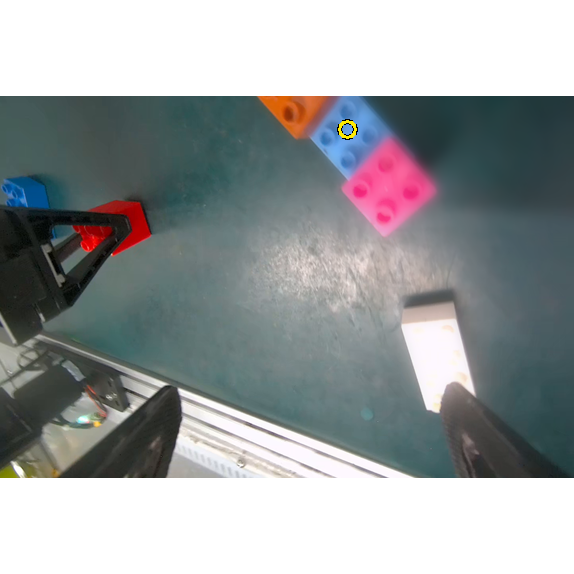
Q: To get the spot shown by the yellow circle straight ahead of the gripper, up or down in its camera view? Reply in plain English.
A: It's up.
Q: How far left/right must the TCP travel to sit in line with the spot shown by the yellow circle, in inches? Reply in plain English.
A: About 0.9 in to the right.
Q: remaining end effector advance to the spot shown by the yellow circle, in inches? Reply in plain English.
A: I'd say 3.7 in.
